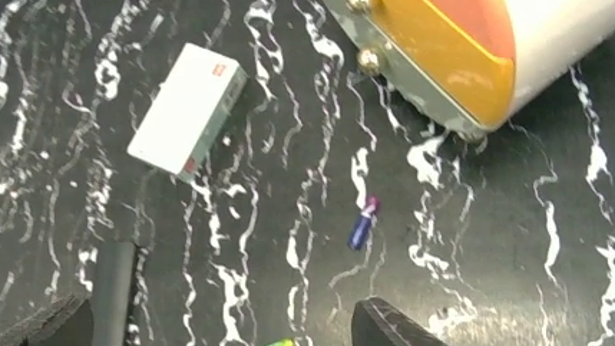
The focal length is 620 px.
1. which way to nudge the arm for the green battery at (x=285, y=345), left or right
right
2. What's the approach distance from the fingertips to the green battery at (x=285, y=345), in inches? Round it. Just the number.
7
